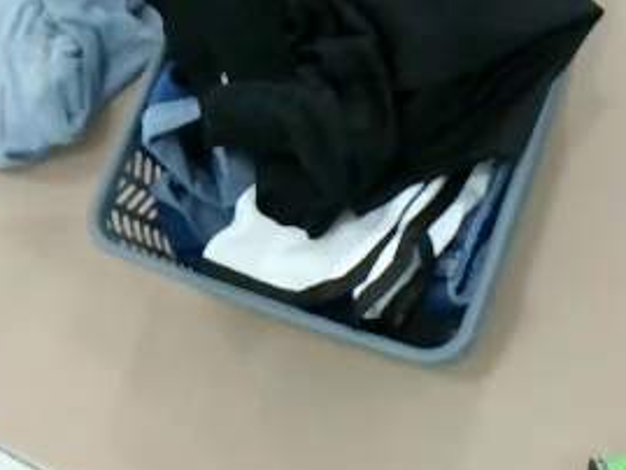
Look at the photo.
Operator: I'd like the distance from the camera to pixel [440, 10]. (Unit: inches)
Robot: 15.3
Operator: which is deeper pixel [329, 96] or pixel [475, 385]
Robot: pixel [475, 385]
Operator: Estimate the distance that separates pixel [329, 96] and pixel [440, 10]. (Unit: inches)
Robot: 2.6
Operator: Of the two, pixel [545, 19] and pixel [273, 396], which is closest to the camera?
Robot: pixel [545, 19]
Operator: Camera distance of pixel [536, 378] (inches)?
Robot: 19.8
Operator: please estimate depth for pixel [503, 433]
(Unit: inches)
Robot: 19.6
